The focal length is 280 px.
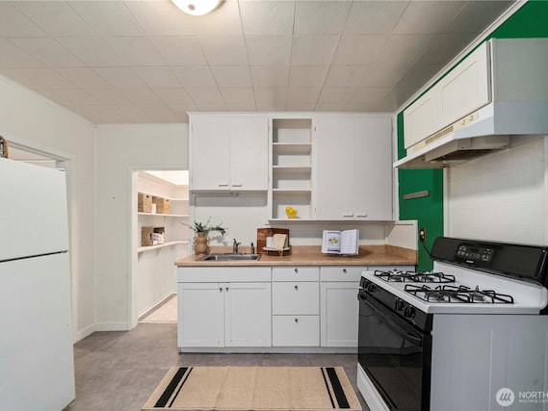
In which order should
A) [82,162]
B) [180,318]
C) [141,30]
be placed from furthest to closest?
1. [82,162]
2. [180,318]
3. [141,30]

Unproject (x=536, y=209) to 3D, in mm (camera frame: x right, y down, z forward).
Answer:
(1386, 20, 1487)

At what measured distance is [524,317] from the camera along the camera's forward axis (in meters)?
1.35

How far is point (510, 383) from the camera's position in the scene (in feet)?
4.38

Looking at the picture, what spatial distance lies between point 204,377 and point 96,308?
6.42ft

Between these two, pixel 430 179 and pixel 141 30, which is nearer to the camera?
pixel 141 30

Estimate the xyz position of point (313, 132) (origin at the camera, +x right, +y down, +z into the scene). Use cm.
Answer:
(44, -82, 317)

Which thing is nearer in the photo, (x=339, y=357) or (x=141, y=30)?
(x=141, y=30)

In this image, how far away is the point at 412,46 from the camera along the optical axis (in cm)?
198

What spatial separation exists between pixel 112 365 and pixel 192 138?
7.75 feet

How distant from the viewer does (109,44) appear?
1950mm

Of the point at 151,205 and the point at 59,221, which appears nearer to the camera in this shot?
the point at 59,221

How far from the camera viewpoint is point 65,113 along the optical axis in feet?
10.1

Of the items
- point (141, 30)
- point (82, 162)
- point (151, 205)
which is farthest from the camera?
point (151, 205)

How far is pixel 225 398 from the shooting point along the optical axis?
2.12 m

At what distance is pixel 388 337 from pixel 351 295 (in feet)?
3.67

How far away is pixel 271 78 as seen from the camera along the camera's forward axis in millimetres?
2409

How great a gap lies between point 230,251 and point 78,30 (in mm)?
2424

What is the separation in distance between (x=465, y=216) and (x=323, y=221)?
1575 millimetres

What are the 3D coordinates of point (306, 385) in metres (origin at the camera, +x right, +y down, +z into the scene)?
(0.26, 1.44, 2.28)

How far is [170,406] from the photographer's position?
2.03 meters

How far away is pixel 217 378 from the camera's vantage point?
2.38 metres

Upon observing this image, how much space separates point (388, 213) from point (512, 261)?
5.56 feet
